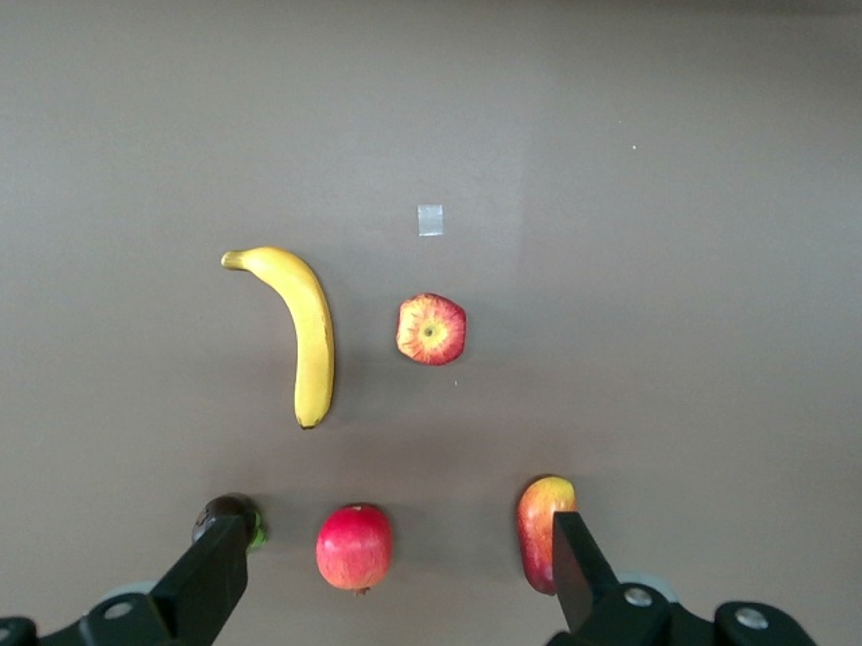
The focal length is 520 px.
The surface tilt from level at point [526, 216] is 0°.
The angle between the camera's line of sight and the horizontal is 84°.
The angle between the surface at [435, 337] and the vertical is 84°.
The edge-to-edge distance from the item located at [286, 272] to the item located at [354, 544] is 3.4 inches.
